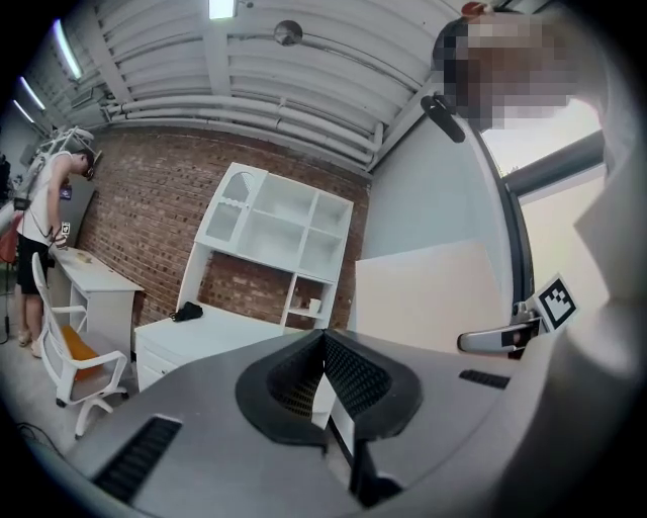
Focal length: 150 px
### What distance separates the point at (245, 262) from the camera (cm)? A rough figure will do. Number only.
119

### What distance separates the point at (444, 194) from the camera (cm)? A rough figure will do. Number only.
74

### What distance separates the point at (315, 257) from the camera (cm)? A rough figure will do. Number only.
127

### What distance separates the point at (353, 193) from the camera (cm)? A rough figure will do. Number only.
159

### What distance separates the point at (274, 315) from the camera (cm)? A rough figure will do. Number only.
119

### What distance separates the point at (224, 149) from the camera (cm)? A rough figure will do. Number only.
126

